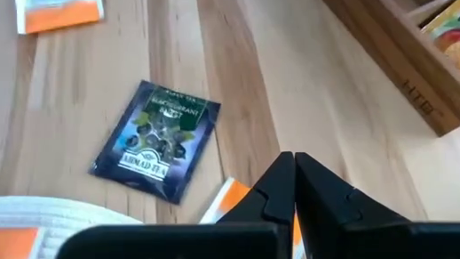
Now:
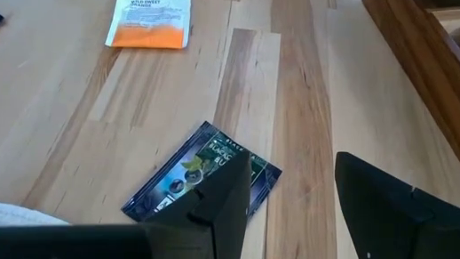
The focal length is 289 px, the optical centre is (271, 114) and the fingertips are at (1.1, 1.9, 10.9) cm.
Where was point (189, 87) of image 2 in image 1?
[118, 54]
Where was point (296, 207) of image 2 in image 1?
[239, 128]
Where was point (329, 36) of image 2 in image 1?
out of view
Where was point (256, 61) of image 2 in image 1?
[176, 15]
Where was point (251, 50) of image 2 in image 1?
[169, 4]
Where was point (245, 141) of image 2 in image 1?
[183, 87]
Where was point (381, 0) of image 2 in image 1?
out of view
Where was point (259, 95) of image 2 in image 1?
[186, 44]
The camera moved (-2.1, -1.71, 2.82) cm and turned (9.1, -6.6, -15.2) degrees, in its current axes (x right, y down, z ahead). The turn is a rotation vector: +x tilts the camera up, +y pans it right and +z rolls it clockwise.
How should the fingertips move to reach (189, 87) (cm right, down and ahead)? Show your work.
Match in image 1: (118, 54)
Lens distortion: small
Without the rotation = (118, 54) rotated by (-9.1, 6.6, 15.2) degrees = (175, 71)
Shift in y = 71 − 87 = -16 px
Pixels from centre = 71 − 114 = -43 px
Depth = (focal length × move down − pixels from centre × move ahead) ÷ shift = (289 × (-1.71) − (-43) × 2.82) ÷ (-16) = (-494.19 − (-121.26)) ÷ (-16) = -372.93 ÷ (-16) = 23.3 cm
Right of the camera = (x − centre x) × depth ÷ focal length = (189 − 271) × 23.3 ÷ 289 = -6.6 cm
Down from the camera = (y − centre y) × depth ÷ focal length = (87 − 114) × 23.3 ÷ 289 = -2.2 cm
From the fingertips = (right, down, depth) − fingertips = (-6.6, -2.2, 23.3) − (1.1, 1.9, 10.9) = (-7.7, -4.1, 12.4) cm
Is that point where the fingertips would close? no
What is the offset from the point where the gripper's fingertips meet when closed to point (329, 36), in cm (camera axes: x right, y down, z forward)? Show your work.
Match in image 1: out of view, so can't triangulate
Depth ≈ 27.2 cm
Right of the camera = (x − centre x) × depth ÷ focal length = (329 − 271) × 27.2 ÷ 289 = 5.5 cm
Down from the camera = (y − centre y) × depth ÷ focal length = (36 − 114) × 27.2 ÷ 289 = -7.3 cm
From the fingertips = (right, down, depth) − fingertips = (5.5, -7.3, 27.2) − (1.1, 1.9, 10.9) = (4.4, -9.2, 16.3) cm
Is that point where the fingertips would close? no
